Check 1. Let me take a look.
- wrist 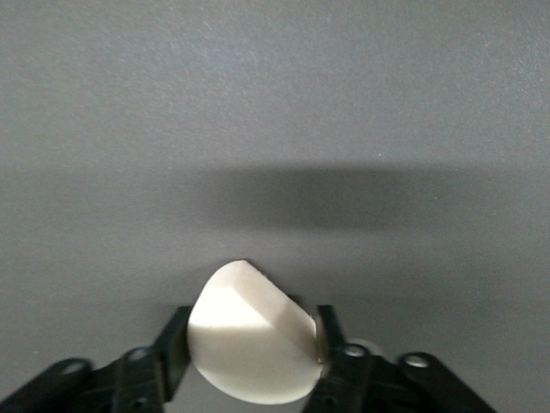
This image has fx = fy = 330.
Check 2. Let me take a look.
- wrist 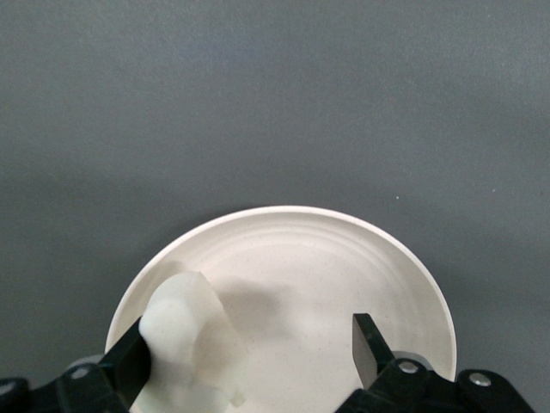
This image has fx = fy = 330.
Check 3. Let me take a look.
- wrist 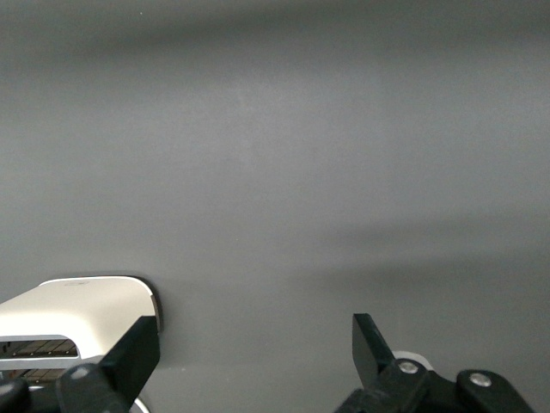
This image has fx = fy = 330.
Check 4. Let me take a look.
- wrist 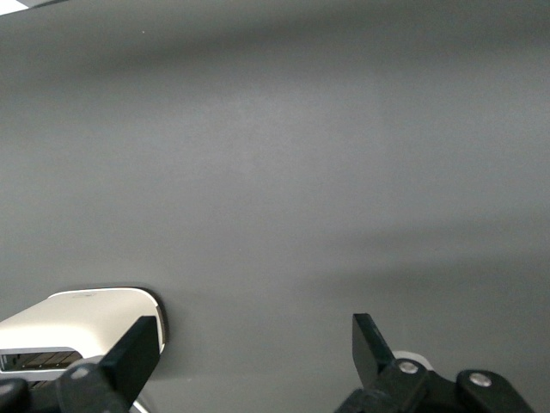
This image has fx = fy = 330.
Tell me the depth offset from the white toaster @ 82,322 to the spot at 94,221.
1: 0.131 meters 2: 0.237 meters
1: 0.131 meters
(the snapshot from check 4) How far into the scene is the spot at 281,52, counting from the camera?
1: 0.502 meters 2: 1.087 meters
1: 0.502 meters
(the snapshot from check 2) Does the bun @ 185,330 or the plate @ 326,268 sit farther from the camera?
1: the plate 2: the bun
1: the plate
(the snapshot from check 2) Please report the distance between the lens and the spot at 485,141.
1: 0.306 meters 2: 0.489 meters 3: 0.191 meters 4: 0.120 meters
3: 0.191 meters
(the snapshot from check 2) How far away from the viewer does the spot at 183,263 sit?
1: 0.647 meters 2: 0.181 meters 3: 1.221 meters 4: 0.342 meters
2: 0.181 meters
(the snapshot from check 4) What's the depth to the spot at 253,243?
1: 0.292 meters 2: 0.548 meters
2: 0.548 meters
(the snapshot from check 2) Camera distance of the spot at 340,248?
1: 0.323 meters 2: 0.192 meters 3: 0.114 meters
2: 0.192 meters
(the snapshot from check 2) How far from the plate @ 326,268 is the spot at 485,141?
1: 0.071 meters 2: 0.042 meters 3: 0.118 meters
3: 0.118 meters
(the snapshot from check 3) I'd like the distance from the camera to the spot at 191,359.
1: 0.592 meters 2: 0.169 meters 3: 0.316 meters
1: 0.592 meters
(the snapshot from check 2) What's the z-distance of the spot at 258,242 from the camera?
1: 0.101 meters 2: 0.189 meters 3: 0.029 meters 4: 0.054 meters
2: 0.189 meters
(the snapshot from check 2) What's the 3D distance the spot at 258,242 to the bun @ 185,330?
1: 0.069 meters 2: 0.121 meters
1: 0.069 meters
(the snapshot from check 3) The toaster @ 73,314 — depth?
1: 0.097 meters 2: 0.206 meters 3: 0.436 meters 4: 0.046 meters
3: 0.436 meters
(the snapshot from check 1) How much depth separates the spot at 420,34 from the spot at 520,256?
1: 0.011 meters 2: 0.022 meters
2: 0.022 meters
